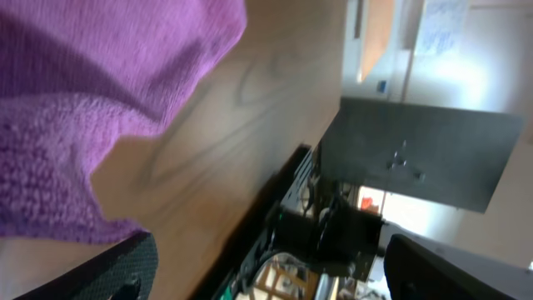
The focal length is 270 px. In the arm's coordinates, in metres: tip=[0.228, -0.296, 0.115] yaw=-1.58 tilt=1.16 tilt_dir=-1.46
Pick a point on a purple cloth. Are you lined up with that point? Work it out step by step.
Purple cloth: at (106, 59)
Where the gripper would land if lowered straight down: (65, 184)
Gap right in the picture: about 0.040 m
Gap up in the picture: about 0.060 m
Picture right, in the arm's axes = (cos(yaw), sin(yaw)) = (cos(-1.58), sin(-1.58)) = (-0.009, -1.000)
Picture up, in the arm's axes = (-sin(yaw), cos(yaw)) = (1.000, -0.009)
Move = gap right * picture right + gap up * picture up = 0.040 * (-0.009, -1.000) + 0.060 * (1.000, -0.009) = (0.060, -0.041) m
Goal = tip + move = (0.228, -0.296) + (0.060, -0.041) = (0.288, -0.337) m
Length of the move = sqrt(0.060^2 + (-0.041)^2) = 0.073 m
Lined up (within 0.02 m)? 0.073 >= 0.02, so no
